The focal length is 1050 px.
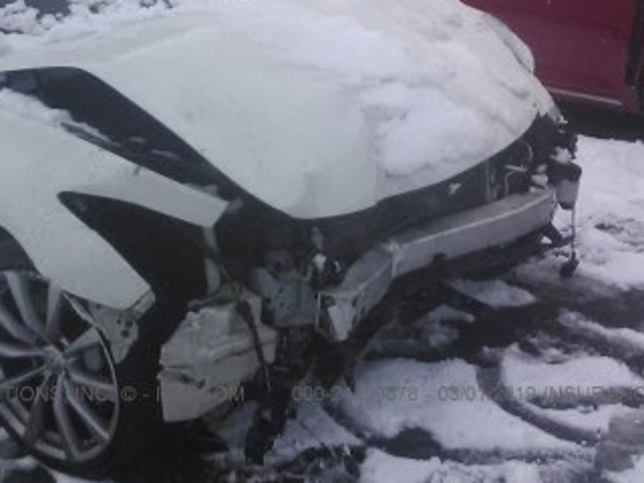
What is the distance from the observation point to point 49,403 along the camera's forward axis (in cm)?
311

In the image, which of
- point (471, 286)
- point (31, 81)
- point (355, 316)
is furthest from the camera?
point (471, 286)

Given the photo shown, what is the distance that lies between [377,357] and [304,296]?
91 cm

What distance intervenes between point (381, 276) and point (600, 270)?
1712mm

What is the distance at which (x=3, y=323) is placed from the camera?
3143 millimetres

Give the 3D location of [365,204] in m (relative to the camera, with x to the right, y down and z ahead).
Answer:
(0.12, -0.10, 2.93)

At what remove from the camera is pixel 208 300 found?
2.83m

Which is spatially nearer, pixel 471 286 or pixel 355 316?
pixel 355 316

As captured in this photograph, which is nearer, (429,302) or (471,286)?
(429,302)

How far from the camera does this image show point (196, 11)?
380 centimetres

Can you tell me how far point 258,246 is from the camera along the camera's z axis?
2931mm

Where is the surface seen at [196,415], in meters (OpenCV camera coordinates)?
(-0.34, 0.47, 2.91)

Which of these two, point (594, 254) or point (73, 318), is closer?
point (73, 318)

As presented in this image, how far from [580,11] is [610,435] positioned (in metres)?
2.96

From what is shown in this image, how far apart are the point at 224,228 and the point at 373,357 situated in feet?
3.31

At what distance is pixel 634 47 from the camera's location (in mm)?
5423

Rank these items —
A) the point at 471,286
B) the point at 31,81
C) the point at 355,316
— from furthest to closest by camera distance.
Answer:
1. the point at 471,286
2. the point at 31,81
3. the point at 355,316

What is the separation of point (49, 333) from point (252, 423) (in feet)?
2.17

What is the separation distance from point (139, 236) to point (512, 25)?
360cm

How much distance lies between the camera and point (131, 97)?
10.2ft

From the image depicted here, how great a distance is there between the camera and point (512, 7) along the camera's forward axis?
5.80 m

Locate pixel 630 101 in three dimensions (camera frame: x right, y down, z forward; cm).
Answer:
(161, -73, 553)

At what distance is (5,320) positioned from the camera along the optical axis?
3135mm
